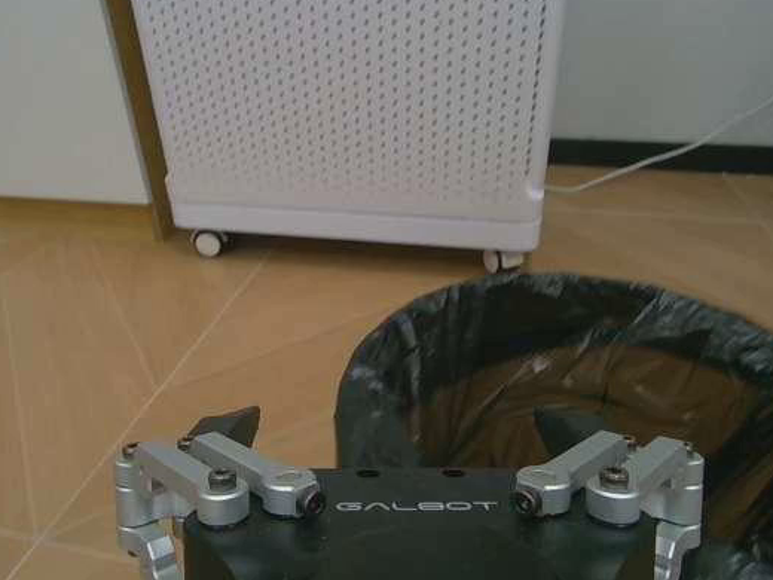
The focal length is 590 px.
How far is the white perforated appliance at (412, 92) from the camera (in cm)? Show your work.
Physical size ≈ 54.1 cm
Opposite edges: (153, 92), (553, 92)
Apparent size = 553 - 153 = 400 px
Distance from the camera = focal length * physical size / apparent size = 590 * 54.1 / 400 = 79.8 cm
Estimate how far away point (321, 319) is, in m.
0.797
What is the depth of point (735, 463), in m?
0.302
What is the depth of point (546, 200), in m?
1.107
